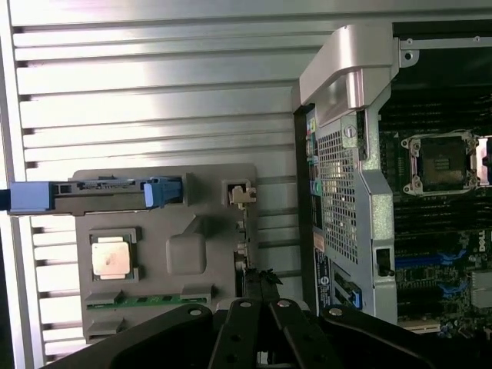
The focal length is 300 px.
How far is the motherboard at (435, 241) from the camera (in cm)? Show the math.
Real size ≈ 29.3 cm
Endpoints: (435, 90), (435, 332)
Size in pixels = 332 - 90 = 242 px
Distance from the camera = focal length * real size / size in pixels = 300 * 29.3 / 242 = 36.3 cm
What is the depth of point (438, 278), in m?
0.374
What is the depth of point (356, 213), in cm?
23.7
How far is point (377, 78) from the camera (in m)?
0.210
